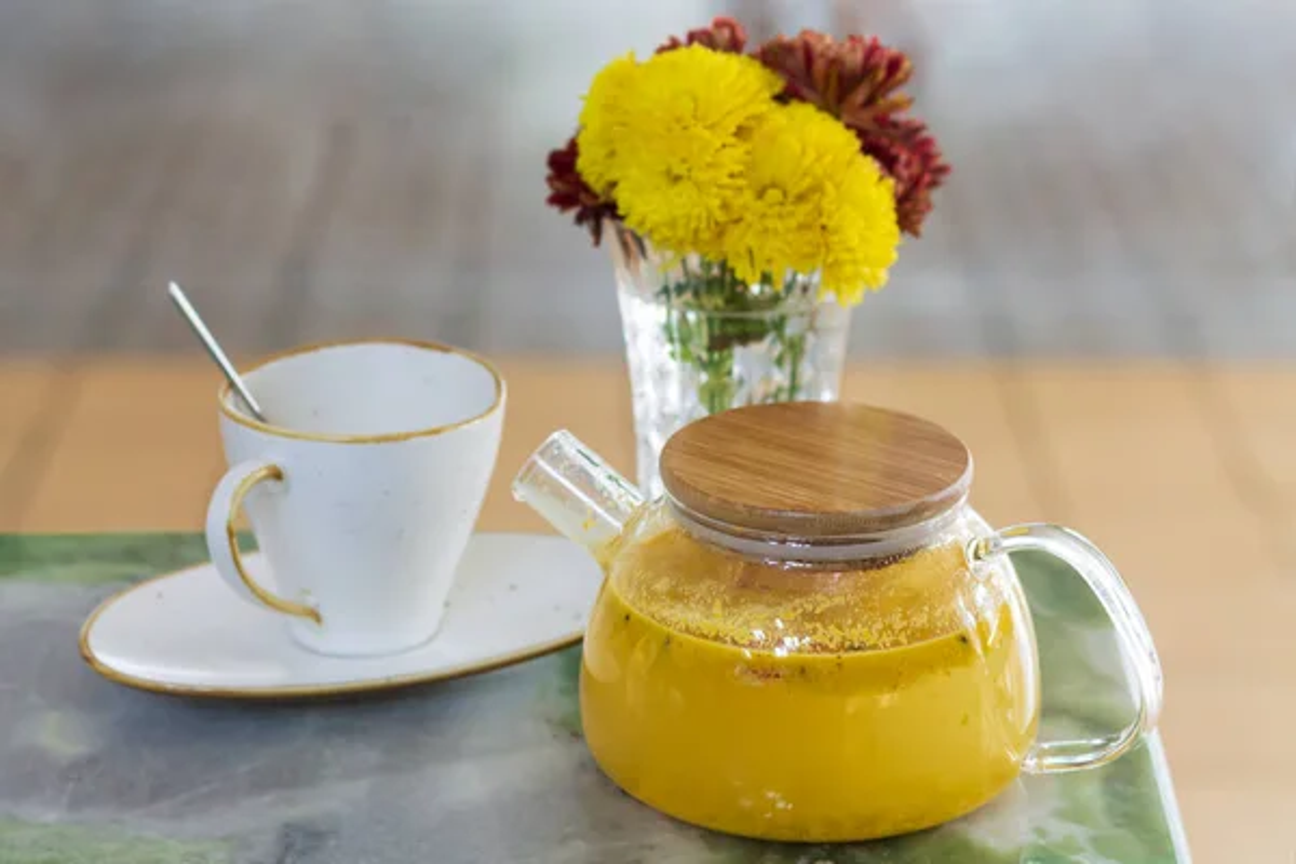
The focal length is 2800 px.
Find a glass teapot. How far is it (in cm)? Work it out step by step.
Location: (819, 623)
Edges: (515, 493), (1150, 720)
Size in the image = sqrt((1150 - 515)^2 + (720 - 493)^2) = 674 px
Physical size ≈ 19.2 cm
Distance from the camera = focal length * physical size / size in the image = 2800 * 19.2 / 674 = 79.8 cm
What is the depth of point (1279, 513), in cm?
136.4
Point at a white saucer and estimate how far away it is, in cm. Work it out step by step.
Location: (271, 664)
Edges: (85, 655), (595, 595)
Size in the image = sqrt((595 - 85)^2 + (655 - 595)^2) = 514 px
Physical size ≈ 16.8 cm
Distance from the camera = focal length * physical size / size in the image = 2800 * 16.8 / 514 = 91.5 cm
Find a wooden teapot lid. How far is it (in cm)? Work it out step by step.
Location: (815, 469)
Edges: (662, 467), (970, 471)
Size in the image = sqrt((970 - 662)^2 + (471 - 467)^2) = 308 px
Physical size ≈ 8.8 cm
Distance from the camera = focal length * physical size / size in the image = 2800 * 8.8 / 308 = 80.0 cm
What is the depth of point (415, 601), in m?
0.906
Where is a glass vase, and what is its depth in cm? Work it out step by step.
Location: (718, 342)
Edges: (625, 340), (845, 344)
Size in the image = sqrt((845 - 625)^2 + (344 - 340)^2) = 220 px
Physical size ≈ 8.0 cm
Distance from the camera = focal length * physical size / size in the image = 2800 * 8.0 / 220 = 101.8 cm
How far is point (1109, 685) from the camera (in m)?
0.903
